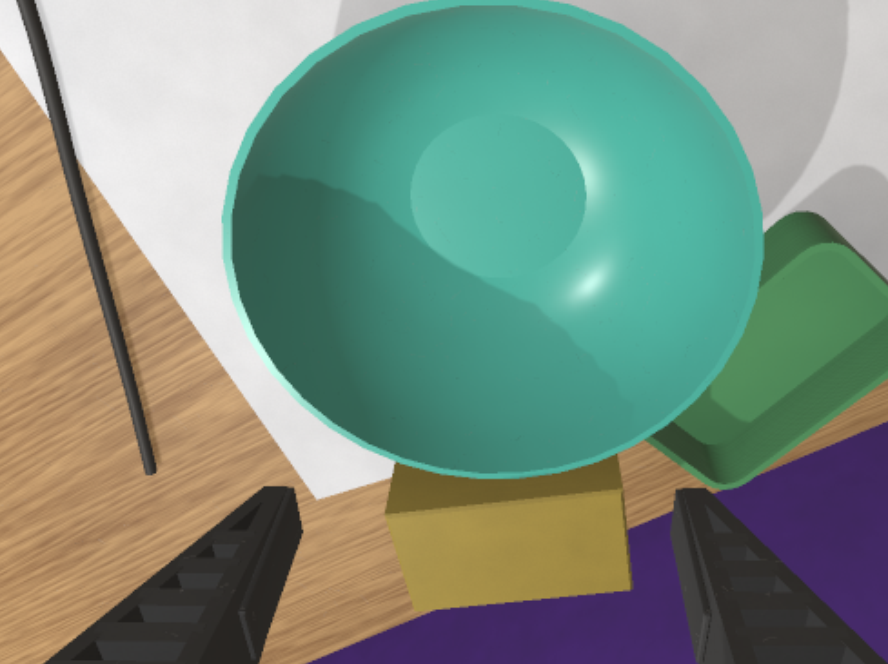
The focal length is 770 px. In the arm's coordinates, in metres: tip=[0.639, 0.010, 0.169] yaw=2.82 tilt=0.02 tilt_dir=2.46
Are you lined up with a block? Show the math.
Block: pixel (509, 536)
Spot straight below the gripper: (501, 178)
Gap right in the picture ~ 0.002 m
Gap up in the picture ~ -0.124 m
Picture right, in the arm's axes = (cos(yaw), sin(yaw)) = (cos(2.82), sin(2.82)) = (-0.949, 0.316)
Picture up, in the arm's axes = (-sin(yaw), cos(yaw)) = (-0.316, -0.949)
Move = gap right * picture right + gap up * picture up = 0.002 * (-0.949, 0.316) + (-0.124) * (-0.316, -0.949) = (0.037, 0.118) m
Goal = tip + move = (0.639, 0.010) + (0.037, 0.118) = (0.676, 0.128) m
Distance to move = sqrt(0.037**2 + 0.118**2) = 0.124 m
Lined up (within 0.02 m)? 0.124 >= 0.02, so no
